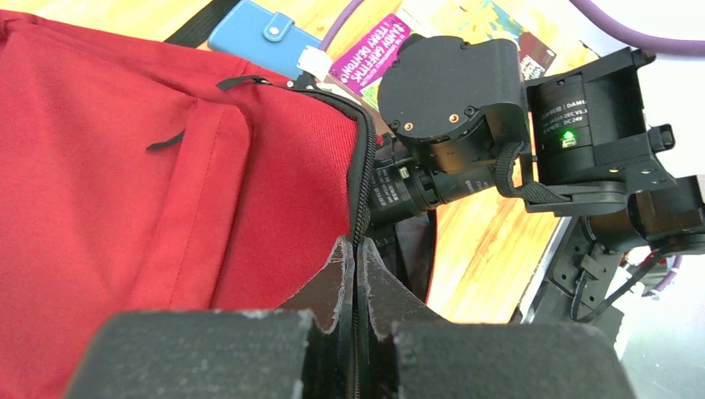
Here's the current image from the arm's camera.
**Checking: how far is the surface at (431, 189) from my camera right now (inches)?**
9.6 inches.

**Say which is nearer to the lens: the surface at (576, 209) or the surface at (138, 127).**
The surface at (576, 209).

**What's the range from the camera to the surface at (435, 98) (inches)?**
6.6 inches.

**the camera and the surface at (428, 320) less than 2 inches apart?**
No.

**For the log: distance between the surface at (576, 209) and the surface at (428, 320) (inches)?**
6.9 inches.

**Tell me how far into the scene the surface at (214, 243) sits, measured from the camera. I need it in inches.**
12.0 inches.

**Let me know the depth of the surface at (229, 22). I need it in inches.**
15.0 inches.

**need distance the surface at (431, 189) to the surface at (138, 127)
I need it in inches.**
10.4 inches.

